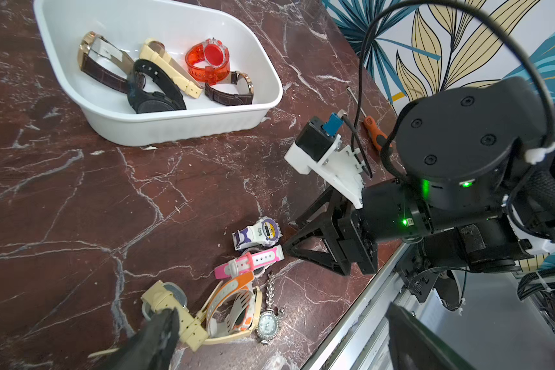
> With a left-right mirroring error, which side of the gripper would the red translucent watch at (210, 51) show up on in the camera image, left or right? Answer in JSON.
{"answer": "right"}
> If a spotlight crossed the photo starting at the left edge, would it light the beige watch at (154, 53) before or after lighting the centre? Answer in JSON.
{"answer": "before"}
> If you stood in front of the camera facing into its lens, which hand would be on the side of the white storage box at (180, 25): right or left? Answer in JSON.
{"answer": "right"}
